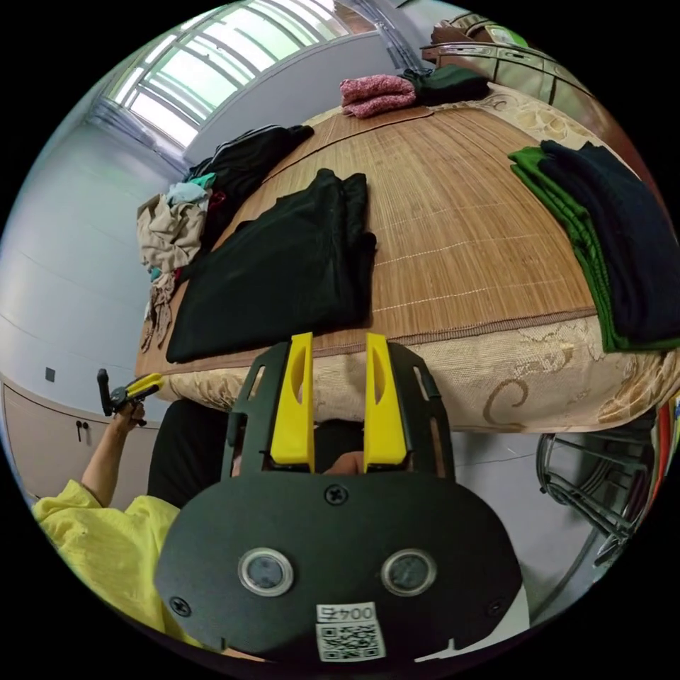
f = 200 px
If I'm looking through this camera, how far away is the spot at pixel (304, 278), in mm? It's 270 millimetres away.
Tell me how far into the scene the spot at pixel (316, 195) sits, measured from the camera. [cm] The depth is 30.6 centimetres.
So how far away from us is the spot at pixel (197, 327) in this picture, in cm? 41.0 centimetres, roughly.
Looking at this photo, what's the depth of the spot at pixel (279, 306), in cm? I'd estimate 28.2 centimetres.
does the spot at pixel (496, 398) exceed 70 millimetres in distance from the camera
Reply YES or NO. YES.
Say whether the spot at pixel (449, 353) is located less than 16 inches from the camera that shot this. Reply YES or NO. YES.
